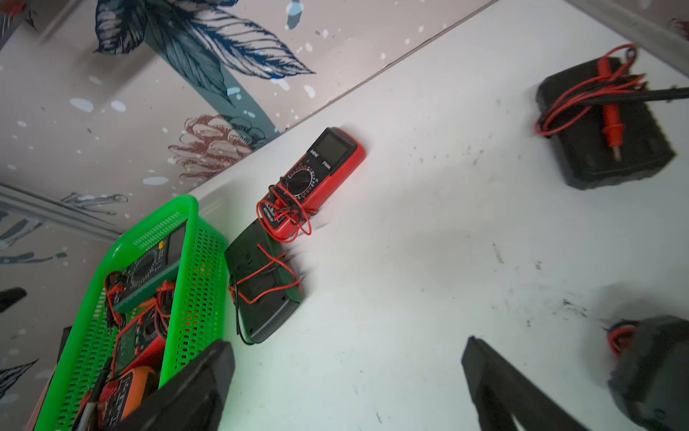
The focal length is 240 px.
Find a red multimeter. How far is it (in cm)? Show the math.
Location: (305, 186)
Edges: (271, 236), (345, 132)
Apparent span = √((345 - 271)² + (236 - 132)²) = 128 px
True span ≈ 18.9 cm
Depth = focal length · true span / apparent span = 240 · 18.9 / 128 = 35.4 cm
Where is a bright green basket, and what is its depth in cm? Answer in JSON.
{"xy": [197, 320], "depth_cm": 32.0}
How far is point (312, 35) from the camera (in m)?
0.453
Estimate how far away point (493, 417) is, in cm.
7.8
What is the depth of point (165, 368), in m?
0.257
